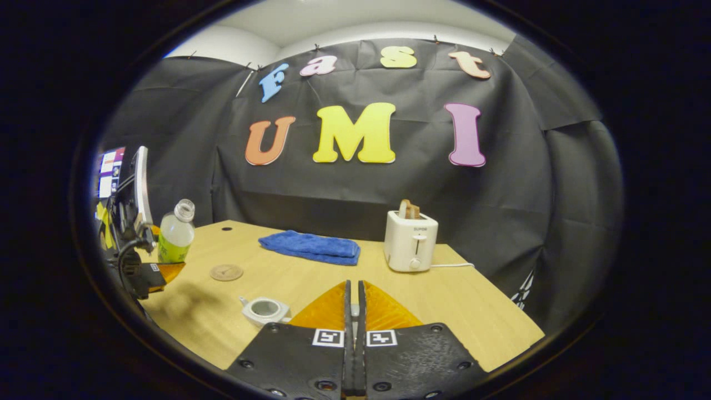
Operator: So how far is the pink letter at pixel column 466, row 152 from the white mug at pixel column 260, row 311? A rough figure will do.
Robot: Roughly 0.76 meters.
